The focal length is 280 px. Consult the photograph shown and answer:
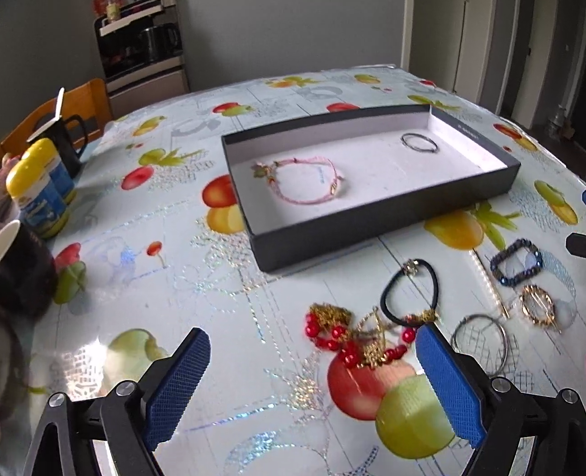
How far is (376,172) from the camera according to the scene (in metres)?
0.28

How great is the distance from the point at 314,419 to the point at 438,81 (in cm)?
258.2

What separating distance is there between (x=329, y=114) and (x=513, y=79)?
3262 mm

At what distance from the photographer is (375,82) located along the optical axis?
21.07 inches

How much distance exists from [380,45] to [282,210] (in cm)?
165.0

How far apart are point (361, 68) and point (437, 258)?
2.143 feet

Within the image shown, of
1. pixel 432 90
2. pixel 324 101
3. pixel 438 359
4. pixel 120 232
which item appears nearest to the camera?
pixel 438 359

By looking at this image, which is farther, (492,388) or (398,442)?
(398,442)

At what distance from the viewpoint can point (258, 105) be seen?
456mm

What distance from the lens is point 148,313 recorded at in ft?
0.62

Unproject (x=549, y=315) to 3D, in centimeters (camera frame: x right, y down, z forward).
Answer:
(20.1, 5.8, 14.3)

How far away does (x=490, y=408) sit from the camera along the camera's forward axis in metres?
0.05

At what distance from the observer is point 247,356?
16.1 centimetres

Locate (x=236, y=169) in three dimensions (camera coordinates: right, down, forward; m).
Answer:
(-0.063, -0.076, 0.302)

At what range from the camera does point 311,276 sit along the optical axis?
19.9 centimetres

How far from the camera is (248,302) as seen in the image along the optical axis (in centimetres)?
18.9

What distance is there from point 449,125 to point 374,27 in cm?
143.8

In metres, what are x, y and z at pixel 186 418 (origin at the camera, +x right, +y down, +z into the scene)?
(-0.067, 0.107, 0.133)

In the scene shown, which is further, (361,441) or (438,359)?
(361,441)

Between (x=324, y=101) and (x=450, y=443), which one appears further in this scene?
(x=324, y=101)

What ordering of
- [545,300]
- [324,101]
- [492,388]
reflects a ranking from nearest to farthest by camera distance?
1. [492,388]
2. [545,300]
3. [324,101]

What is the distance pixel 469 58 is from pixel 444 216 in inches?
95.36

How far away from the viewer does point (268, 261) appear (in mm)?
194
